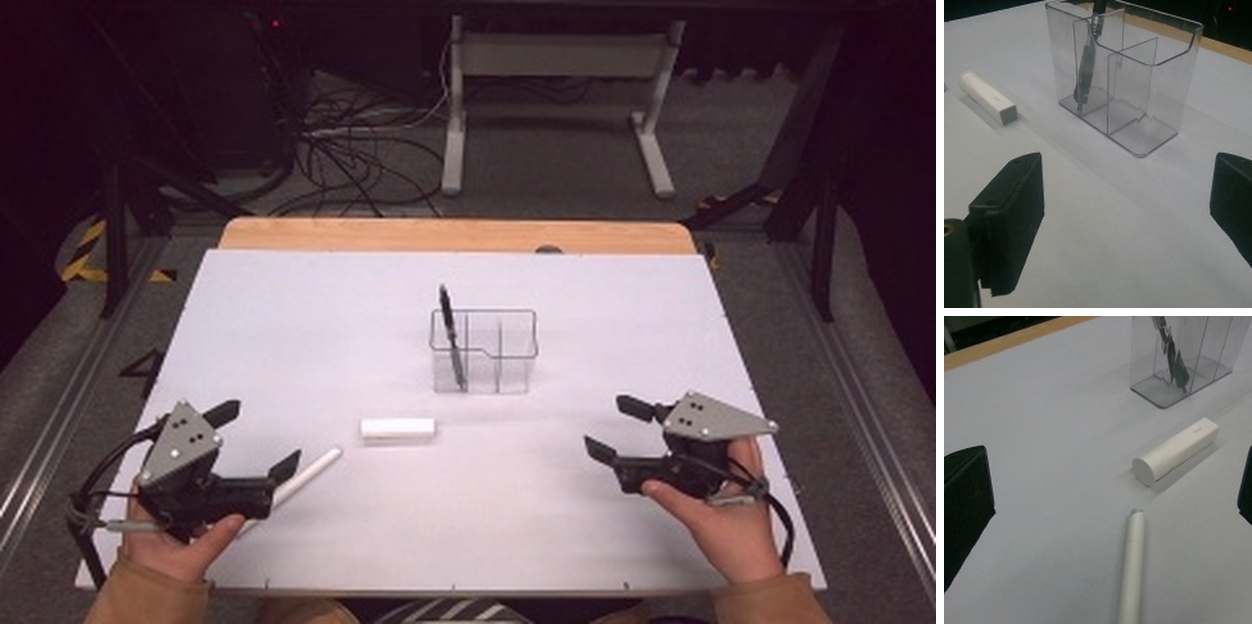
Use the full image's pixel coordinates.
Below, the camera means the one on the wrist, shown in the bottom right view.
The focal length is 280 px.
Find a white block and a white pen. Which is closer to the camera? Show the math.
White block: pixel (1174, 449), depth ≈ 24.1 cm
White pen: pixel (1132, 566), depth ≈ 18.7 cm
Compare the depths: 18.7 < 24.1
Closer: white pen
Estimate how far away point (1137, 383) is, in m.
0.33
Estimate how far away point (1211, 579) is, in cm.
18.9
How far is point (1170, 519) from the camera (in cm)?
22.1
